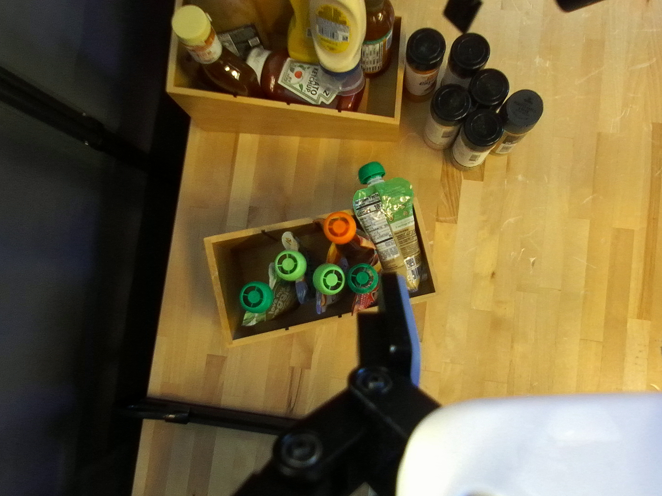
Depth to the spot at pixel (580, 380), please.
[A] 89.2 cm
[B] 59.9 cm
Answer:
B
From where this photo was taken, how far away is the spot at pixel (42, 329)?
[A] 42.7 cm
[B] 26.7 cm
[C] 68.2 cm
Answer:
C
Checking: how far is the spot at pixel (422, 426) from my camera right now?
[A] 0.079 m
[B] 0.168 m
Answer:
A
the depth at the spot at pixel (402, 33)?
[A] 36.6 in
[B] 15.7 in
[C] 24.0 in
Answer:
C
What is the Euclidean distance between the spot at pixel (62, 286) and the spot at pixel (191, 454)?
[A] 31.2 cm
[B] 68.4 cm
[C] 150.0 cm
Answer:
A
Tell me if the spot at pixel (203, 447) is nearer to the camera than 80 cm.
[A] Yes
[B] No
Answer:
A
